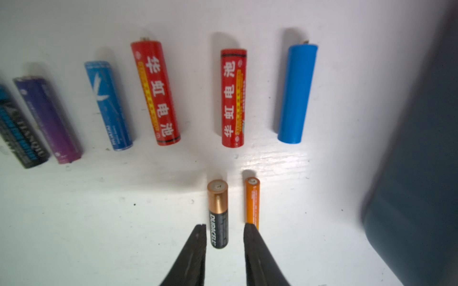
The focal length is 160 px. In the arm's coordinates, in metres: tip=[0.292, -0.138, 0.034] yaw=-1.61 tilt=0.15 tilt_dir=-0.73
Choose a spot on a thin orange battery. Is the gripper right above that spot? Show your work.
Thin orange battery: at (252, 200)
Where the gripper would land: (225, 214)
Error right in the image ~ 0.019 m
Error up in the image ~ 0.007 m
Image right, in the arm's axes = (cos(yaw), sin(yaw)) = (cos(-1.61), sin(-1.61)) = (-0.039, -0.999)
Image up, in the arm's axes = (-sin(yaw), cos(yaw)) = (0.999, -0.039)
Move = error right * image right + error up * image up = 0.019 * (-0.039, -0.999) + 0.007 * (0.999, -0.039) = (0.006, -0.019) m
New position = tip + move = (0.292, -0.138) + (0.006, -0.019) = (0.298, -0.157) m
Length of the move = sqrt(0.006**2 + (-0.019)**2) = 0.01992 m
Lined up (within 0.02 m)? 0.01992 < 0.02, so yes
